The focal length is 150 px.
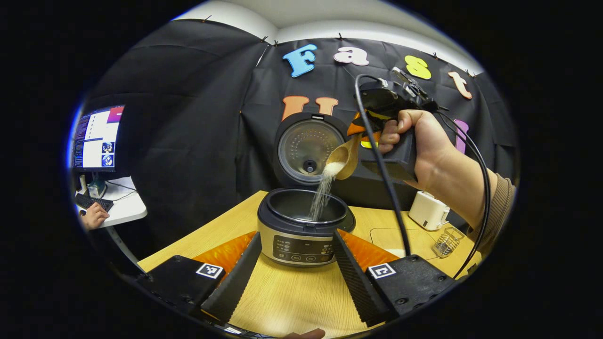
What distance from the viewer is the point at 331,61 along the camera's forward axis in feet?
2.235

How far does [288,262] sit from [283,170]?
28.3 cm

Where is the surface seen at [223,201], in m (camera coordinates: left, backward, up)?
(0.480, -0.813, -0.207)

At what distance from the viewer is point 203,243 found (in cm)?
27.5

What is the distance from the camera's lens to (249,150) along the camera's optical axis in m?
0.845

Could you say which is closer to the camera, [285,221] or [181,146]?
[285,221]

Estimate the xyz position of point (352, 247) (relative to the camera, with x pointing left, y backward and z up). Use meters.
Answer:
(-0.043, -0.105, -0.072)

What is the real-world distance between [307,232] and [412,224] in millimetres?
588

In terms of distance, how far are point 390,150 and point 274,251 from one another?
10.84 inches

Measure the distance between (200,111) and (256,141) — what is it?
0.398 meters

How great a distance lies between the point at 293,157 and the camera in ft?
1.415

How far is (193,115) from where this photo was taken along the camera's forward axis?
607 mm

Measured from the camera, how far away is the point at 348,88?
67.2 cm

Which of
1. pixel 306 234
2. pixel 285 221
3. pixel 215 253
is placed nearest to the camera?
pixel 215 253

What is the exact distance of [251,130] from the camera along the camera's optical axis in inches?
31.99

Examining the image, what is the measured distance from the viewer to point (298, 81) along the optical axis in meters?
0.767

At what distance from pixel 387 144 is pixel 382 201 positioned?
66.8 centimetres

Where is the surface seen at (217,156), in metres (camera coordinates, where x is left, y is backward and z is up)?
(0.481, -0.758, 0.101)

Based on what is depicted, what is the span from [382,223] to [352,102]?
682mm

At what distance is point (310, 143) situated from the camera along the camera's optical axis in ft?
1.355

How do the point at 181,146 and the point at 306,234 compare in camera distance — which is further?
the point at 181,146

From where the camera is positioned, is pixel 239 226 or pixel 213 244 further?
pixel 239 226

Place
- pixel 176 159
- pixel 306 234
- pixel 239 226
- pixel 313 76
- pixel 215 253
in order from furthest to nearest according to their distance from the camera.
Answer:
pixel 313 76, pixel 176 159, pixel 239 226, pixel 306 234, pixel 215 253
